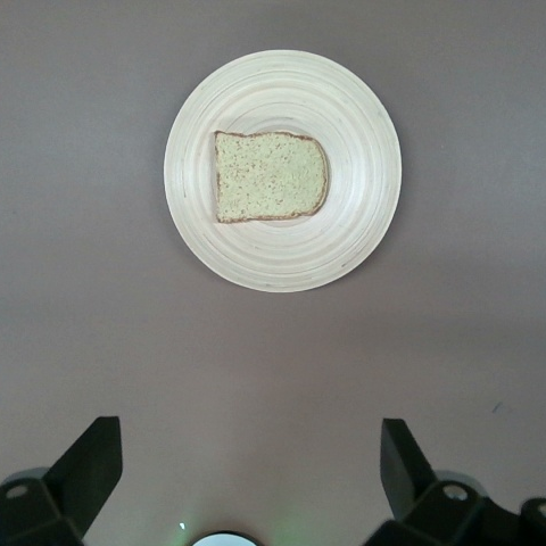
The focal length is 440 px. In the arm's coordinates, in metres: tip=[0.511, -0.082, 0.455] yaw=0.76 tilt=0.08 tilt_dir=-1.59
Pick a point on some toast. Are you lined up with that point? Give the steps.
Toast: pixel (270, 176)
Spot straight below the gripper: (289, 277)
Gap right in the picture ≈ -0.023 m
Gap up in the picture ≈ 0.132 m
Picture right, in the arm's axes = (cos(yaw), sin(yaw)) = (cos(0.76), sin(0.76)) = (0.725, 0.689)
Picture up, in the arm's axes = (-sin(yaw), cos(yaw)) = (-0.689, 0.725)
Move = gap right × picture right + gap up × picture up = -0.023 × (0.725, 0.689) + 0.132 × (-0.689, 0.725) = (-0.108, 0.080) m
Target = tip + move = (0.511, -0.082) + (-0.108, 0.080) = (0.403, -0.002) m
Length of the move = √((-0.108)² + 0.080²) = 0.134 m
Lined up (within 0.02 m)? 0.134 ≥ 0.02, so no
